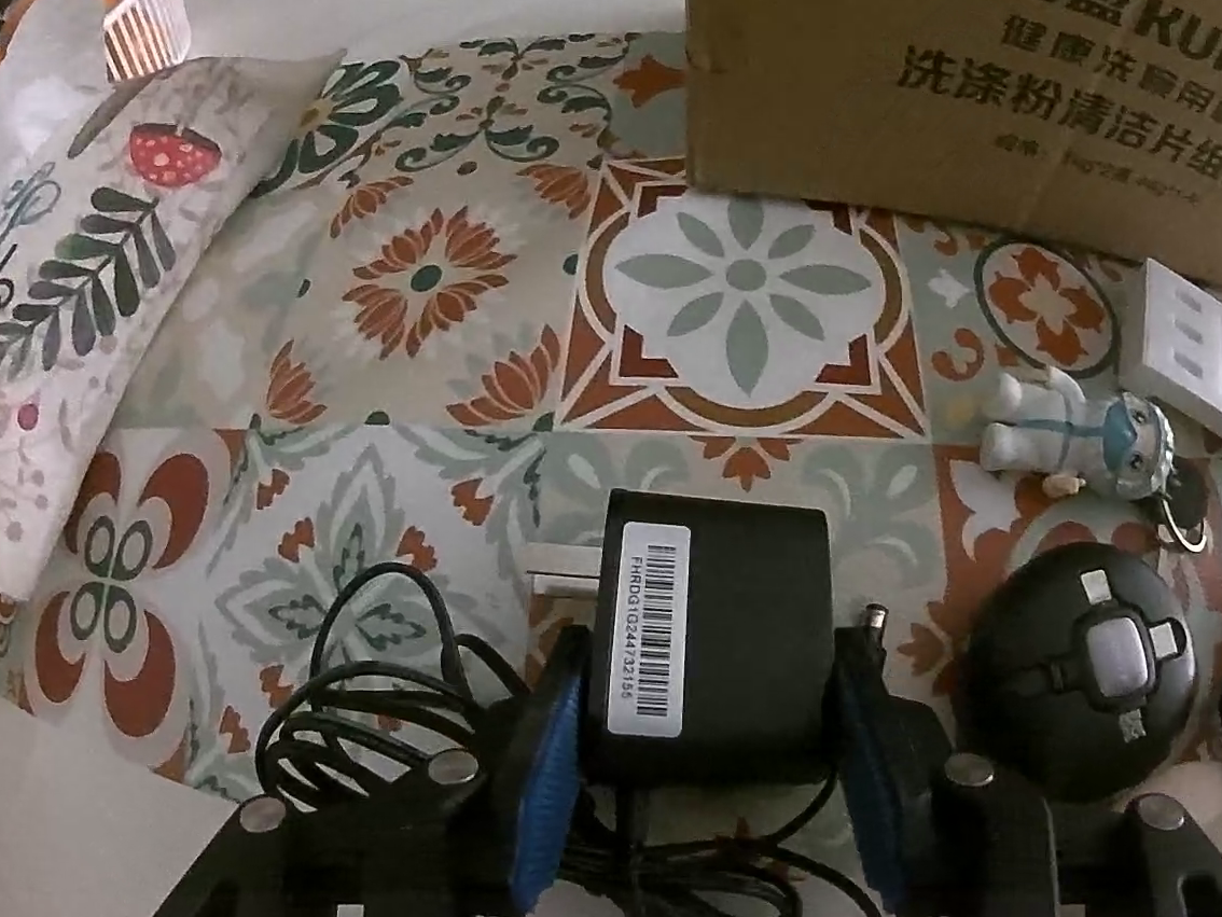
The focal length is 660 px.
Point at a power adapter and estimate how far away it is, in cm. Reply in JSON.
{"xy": [713, 649], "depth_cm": 10.6}
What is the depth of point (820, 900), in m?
0.115
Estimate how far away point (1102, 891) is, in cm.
5.9
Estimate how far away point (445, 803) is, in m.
0.068
